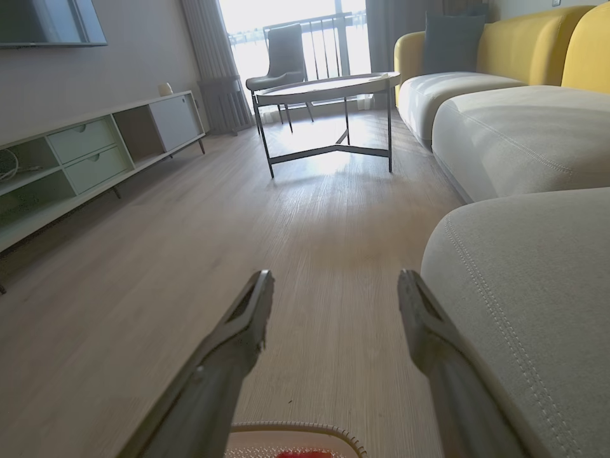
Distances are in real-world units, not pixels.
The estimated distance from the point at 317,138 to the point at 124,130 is 5 feet.
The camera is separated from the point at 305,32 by 12 feet.
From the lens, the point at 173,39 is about 11 feet away.
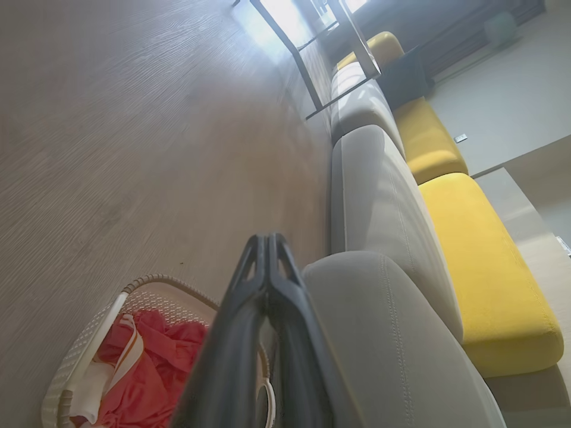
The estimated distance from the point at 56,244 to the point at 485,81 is 13 feet.
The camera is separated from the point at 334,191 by 5 feet.
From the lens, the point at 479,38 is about 11 feet away.
